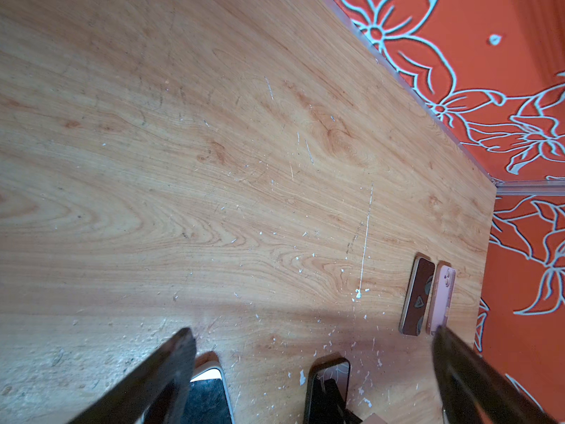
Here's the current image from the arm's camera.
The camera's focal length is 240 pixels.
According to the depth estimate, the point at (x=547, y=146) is 0.48 meters from the camera.
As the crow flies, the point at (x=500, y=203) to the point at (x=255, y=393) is 0.90 meters.
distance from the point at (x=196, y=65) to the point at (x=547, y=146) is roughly 0.74 meters
